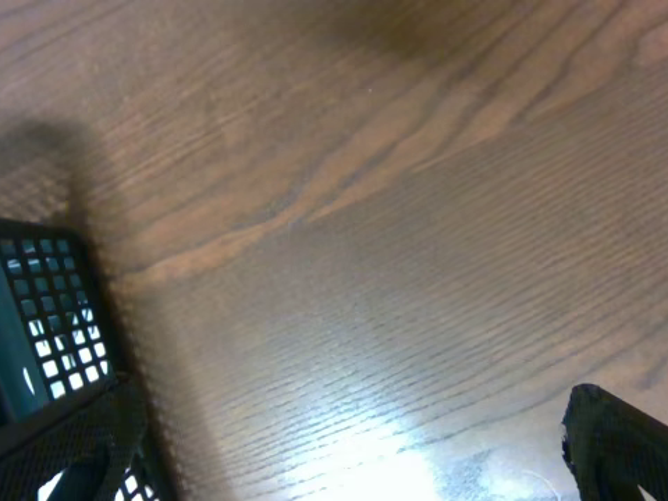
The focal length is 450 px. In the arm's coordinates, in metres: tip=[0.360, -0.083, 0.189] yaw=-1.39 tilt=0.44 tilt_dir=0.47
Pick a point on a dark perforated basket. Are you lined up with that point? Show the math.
Dark perforated basket: pixel (38, 319)
Spot straight below the gripper: (393, 300)
Error right in the image: about -0.196 m
Error up in the image: about -0.007 m
Image right, in the arm's axes = (cos(yaw), sin(yaw)) = (cos(-1.39), sin(-1.39)) = (0.180, -0.984)
Image up, in the arm's axes = (-sin(yaw), cos(yaw)) = (0.984, 0.180)
Move = error right * image right + error up * image up = -0.196 * (0.180, -0.984) + (-0.007) * (0.984, 0.180) = (-0.042, 0.192) m
Goal = tip + move = (0.360, -0.083) + (-0.042, 0.192) = (0.318, 0.109) m
Distance to move = sqrt((-0.042)^2 + 0.192^2) = 0.197 m
Lined up (within 0.02 m)? 0.197 >= 0.02, so no
